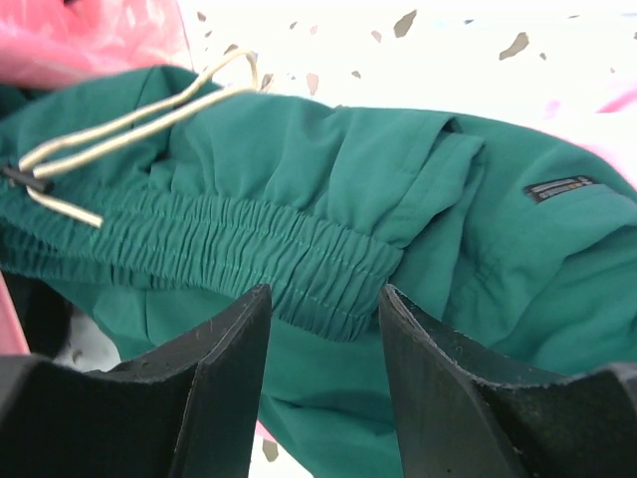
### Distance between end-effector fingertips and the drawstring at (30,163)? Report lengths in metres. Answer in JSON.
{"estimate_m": 0.179}

